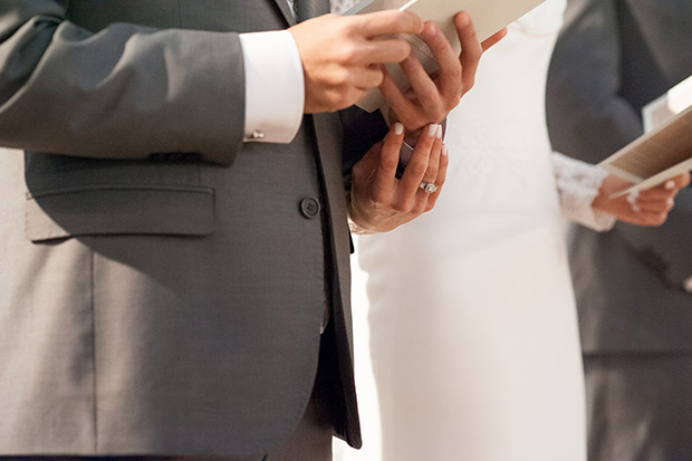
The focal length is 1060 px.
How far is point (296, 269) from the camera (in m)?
0.909
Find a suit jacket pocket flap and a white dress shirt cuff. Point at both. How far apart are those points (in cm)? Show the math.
Suit jacket pocket flap: at (118, 212), depth: about 85.3 cm
White dress shirt cuff: at (272, 86), depth: about 86.5 cm
Difference in the image plane: about 16.0 cm
Depth difference = 86.5 - 85.3 = 1.2 cm
Distance = sqrt(difference in the image plane^2 + depth difference^2) = sqrt(16.0^2 + 1.2^2) = 16.0 cm
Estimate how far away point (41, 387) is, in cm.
84.3
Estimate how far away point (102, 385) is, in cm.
84.3
